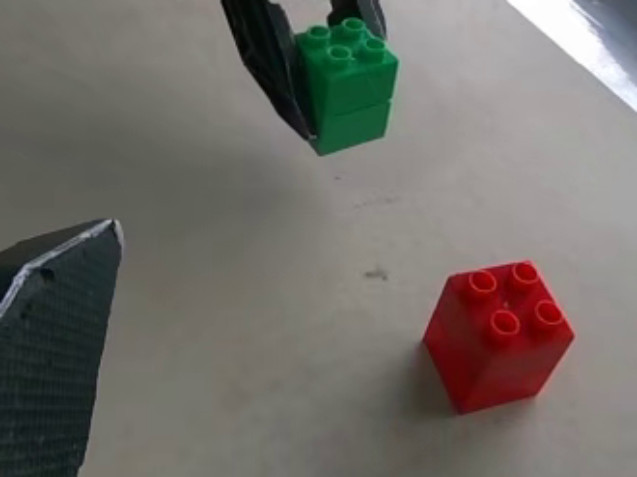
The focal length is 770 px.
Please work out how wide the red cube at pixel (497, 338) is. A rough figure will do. 4 cm
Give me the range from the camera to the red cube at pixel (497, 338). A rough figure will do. 22 cm
